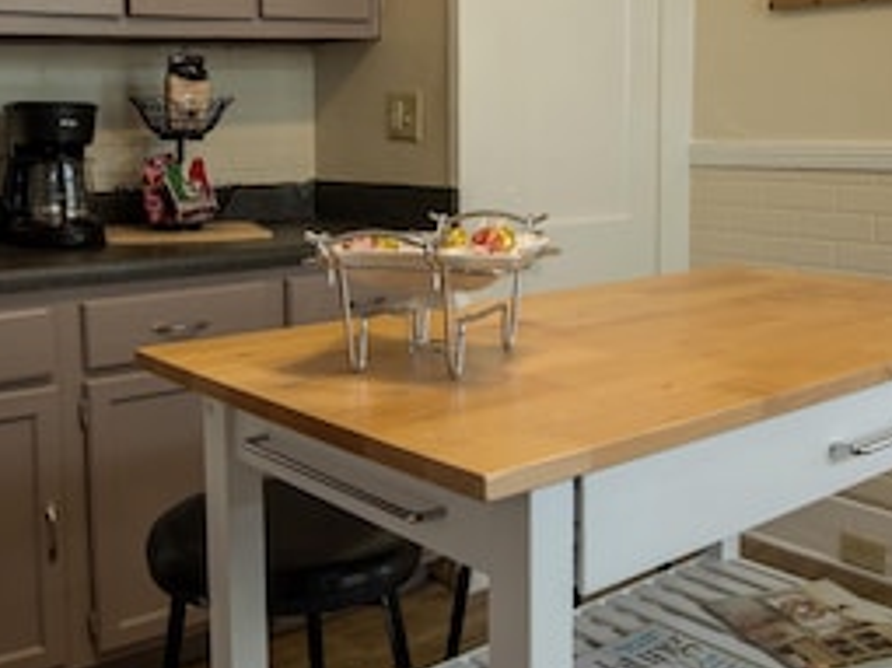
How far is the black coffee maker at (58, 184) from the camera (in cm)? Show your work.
Edge pixels: (53, 101), (53, 247)
Physical size ≈ 32.2 cm
Size in pixels = 247 - 101 = 146 px
Focal length ≈ 1120 px
Distance = focal length * physical size / size in pixels = 1120 * 32.2 / 146 = 247.0 cm
